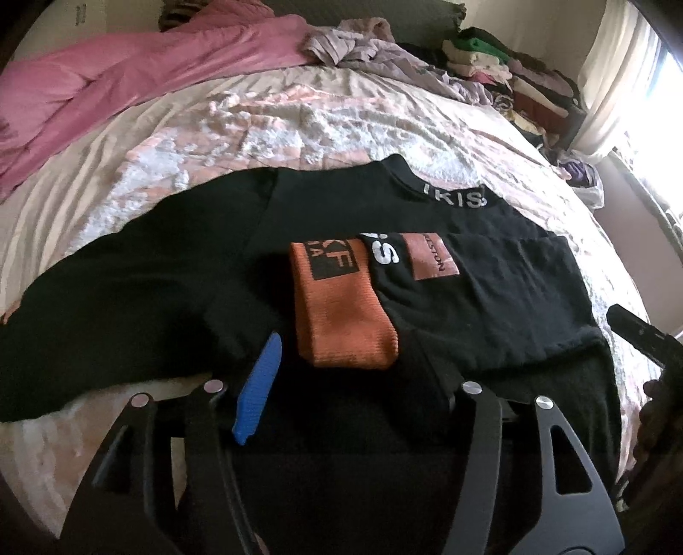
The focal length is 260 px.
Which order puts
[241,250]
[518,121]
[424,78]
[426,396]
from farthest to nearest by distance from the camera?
[518,121]
[424,78]
[241,250]
[426,396]

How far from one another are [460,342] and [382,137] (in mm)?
298

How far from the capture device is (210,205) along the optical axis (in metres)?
0.176

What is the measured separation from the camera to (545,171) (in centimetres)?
49.9

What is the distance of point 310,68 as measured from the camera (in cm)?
61.3

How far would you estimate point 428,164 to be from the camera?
12.62 inches

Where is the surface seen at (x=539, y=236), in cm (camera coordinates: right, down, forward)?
(25.5, -4.7, 26.6)

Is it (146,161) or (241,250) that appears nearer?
(241,250)

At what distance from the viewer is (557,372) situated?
161mm

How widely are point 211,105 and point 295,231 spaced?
12.55 inches

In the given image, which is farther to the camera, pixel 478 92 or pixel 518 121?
pixel 518 121

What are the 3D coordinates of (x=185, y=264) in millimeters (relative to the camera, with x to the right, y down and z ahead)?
(-98, -5, 147)

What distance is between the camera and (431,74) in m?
0.692

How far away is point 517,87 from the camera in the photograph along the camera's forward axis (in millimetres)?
1042

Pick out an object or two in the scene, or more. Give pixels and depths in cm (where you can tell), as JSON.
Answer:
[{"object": "black sweater", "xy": [179, 273], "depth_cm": 14.1}, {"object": "orange cuff", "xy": [341, 316], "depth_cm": 14.9}, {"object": "pink duvet", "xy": [106, 81]}]

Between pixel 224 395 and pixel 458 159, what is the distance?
0.423 m

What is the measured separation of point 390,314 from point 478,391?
0.092 m

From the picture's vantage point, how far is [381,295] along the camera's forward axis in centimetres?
16.9
